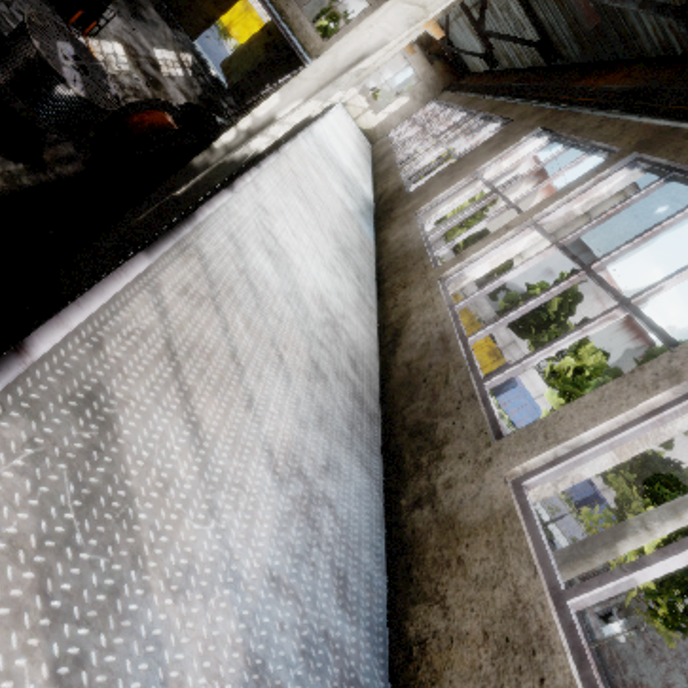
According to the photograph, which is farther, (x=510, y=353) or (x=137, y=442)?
(x=510, y=353)

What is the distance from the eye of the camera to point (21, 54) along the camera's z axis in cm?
891

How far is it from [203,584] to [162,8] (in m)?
29.5

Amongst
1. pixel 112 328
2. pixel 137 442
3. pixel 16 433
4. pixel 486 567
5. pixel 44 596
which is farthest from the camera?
pixel 486 567

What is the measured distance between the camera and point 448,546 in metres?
3.89

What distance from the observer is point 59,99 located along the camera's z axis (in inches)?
365

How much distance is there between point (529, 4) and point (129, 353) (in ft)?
47.2

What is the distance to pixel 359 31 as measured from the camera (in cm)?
699

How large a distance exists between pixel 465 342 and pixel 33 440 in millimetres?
4619

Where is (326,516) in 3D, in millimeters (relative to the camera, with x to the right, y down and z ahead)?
(-125, 1004, 3733)

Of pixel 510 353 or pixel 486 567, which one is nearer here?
pixel 486 567

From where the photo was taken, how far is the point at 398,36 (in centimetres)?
701

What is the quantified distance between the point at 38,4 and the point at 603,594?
686 inches

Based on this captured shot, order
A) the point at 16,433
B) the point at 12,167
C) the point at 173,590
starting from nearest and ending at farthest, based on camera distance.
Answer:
the point at 16,433 → the point at 173,590 → the point at 12,167

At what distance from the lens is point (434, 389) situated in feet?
18.2

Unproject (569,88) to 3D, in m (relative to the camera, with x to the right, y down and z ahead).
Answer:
(4.17, -4.84, 11.44)

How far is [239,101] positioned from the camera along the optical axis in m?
28.1

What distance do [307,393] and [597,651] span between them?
82.6ft

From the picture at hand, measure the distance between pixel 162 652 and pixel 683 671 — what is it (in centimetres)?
2861

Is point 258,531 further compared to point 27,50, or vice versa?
point 27,50

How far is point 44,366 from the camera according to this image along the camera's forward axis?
228 cm

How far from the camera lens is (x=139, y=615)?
211 cm

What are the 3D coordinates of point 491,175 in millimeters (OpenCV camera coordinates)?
(2666, -3151, 11249)
